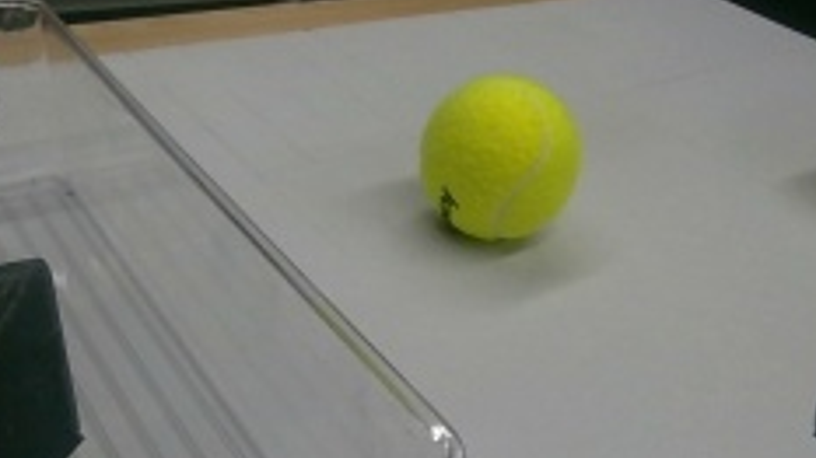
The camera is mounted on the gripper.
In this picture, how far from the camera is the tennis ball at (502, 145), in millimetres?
Depth: 288 millimetres.

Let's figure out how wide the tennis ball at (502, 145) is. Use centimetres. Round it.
Best guess: 6 centimetres.

